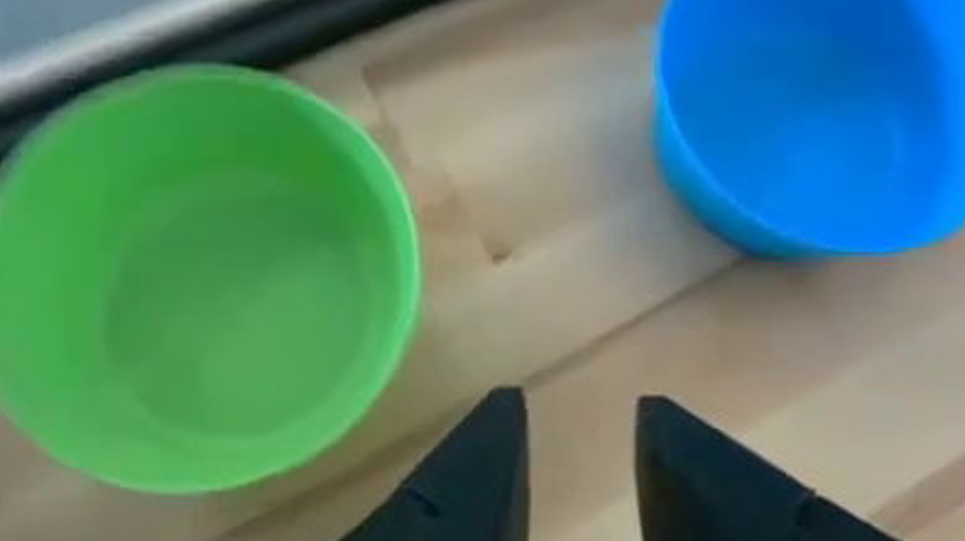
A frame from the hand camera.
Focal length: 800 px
Query: tool tip to the green bowl at (192, 275), distance please
Result: 7.4 inches
